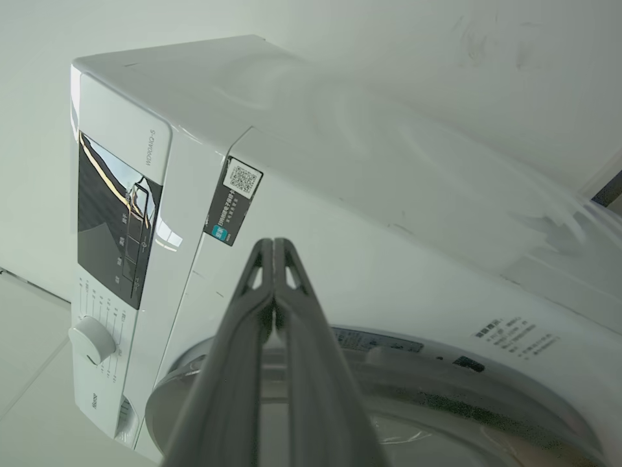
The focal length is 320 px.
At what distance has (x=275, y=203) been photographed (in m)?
0.214

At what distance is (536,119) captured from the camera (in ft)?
2.352

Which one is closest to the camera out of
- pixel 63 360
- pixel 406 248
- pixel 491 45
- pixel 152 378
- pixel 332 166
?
pixel 406 248

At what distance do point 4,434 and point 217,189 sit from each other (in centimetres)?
133.8

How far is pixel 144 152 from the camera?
22.2 centimetres

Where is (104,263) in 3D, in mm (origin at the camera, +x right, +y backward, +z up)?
(-200, -287, -29)

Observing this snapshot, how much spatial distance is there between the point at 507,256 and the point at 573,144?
2.161 feet

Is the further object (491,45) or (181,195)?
(491,45)

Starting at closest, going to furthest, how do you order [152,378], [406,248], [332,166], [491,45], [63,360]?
1. [406,248]
2. [332,166]
3. [152,378]
4. [491,45]
5. [63,360]

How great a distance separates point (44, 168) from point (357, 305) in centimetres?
107.7

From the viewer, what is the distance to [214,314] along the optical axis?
27.4cm

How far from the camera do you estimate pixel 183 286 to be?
0.877ft

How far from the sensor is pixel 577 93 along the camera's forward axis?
26.86 inches

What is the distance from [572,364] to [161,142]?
1.094ft

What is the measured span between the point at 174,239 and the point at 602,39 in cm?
83.8

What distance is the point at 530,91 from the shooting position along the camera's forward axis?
0.691 metres

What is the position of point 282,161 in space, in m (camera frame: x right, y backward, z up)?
(-0.021, -0.225, 0.051)

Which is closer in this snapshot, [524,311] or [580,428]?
[524,311]

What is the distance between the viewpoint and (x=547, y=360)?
0.247 m

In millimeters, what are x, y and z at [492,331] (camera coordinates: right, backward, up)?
(124, -238, -68)

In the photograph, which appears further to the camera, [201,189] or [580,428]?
[580,428]

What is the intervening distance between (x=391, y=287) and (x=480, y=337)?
0.077 meters

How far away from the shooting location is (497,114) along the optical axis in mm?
719
